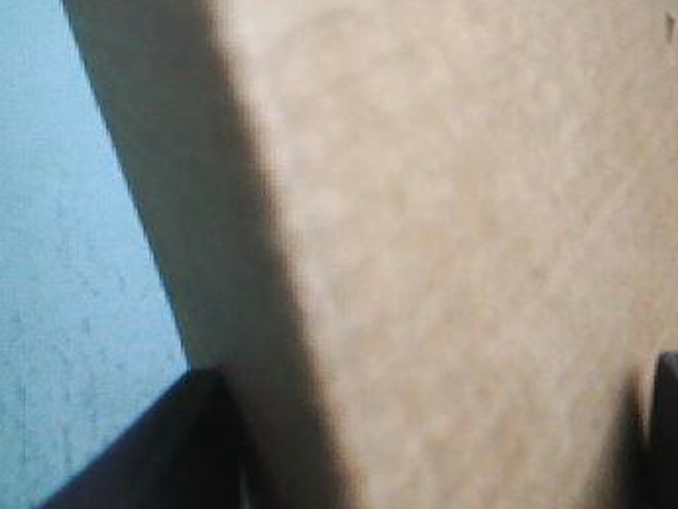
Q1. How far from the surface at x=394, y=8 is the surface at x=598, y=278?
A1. I get 2.2 in.

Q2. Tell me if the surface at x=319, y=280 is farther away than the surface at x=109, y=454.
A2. No.

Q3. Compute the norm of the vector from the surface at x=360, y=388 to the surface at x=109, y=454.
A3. I'd say 1.2 in.

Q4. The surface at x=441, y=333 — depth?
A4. The surface at x=441, y=333 sits about 3.6 in away.

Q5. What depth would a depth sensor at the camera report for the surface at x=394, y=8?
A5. The camera is 3.4 in from the surface at x=394, y=8.

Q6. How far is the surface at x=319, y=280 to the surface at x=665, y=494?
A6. About 2.2 in apart.

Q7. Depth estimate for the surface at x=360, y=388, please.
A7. 3.2 in.

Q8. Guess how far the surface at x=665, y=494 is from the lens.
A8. 4.4 in, roughly.

